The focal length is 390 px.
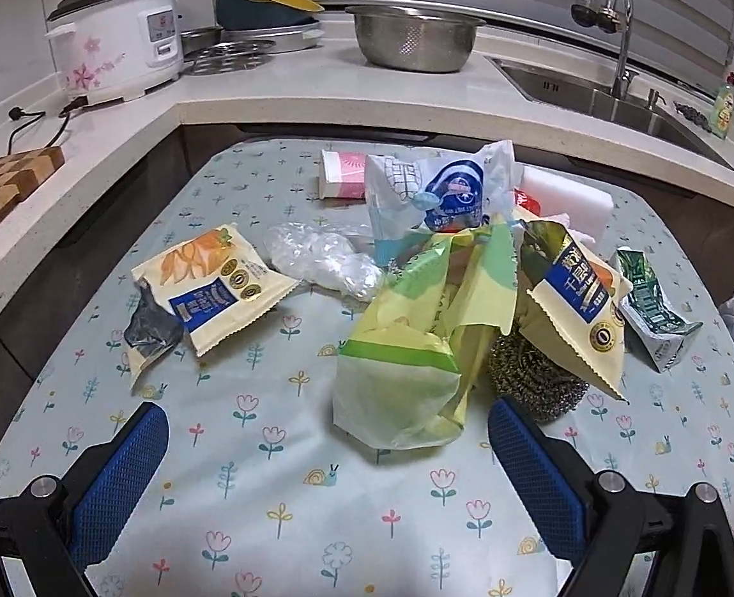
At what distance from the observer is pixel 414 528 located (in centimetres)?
19.6

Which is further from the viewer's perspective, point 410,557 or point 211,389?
point 211,389

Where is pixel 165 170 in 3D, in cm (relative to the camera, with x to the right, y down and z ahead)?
(-30.7, -19.7, 52.8)

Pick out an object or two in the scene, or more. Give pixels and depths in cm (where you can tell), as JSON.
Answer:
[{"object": "yellow snack packet", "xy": [212, 284], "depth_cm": 28.9}, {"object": "pink paper cup", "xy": [343, 175], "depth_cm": 39.2}, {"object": "table", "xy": [298, 562], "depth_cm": 17.9}, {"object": "clear crumpled wrap", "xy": [324, 258]}, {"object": "rice cooker", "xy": [116, 44], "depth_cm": 43.8}, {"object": "yellow-green bag", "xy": [407, 364], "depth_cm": 19.1}]

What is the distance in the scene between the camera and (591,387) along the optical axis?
0.866 feet

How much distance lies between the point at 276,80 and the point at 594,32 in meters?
0.96

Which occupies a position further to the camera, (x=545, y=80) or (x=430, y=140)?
(x=545, y=80)

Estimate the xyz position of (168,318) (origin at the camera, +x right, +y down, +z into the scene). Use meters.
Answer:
(-0.144, 0.016, 0.262)

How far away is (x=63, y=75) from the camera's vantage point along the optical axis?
456mm

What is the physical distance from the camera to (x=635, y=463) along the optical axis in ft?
0.71

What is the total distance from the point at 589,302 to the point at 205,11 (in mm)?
1168

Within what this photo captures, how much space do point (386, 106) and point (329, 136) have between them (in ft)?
0.34

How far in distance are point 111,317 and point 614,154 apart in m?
0.69

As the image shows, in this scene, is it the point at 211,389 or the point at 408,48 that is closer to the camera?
the point at 211,389

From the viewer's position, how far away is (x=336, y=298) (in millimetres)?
322

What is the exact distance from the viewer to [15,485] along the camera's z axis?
0.563 feet

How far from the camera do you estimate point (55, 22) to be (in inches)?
14.68

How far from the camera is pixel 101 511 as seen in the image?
6.3 centimetres
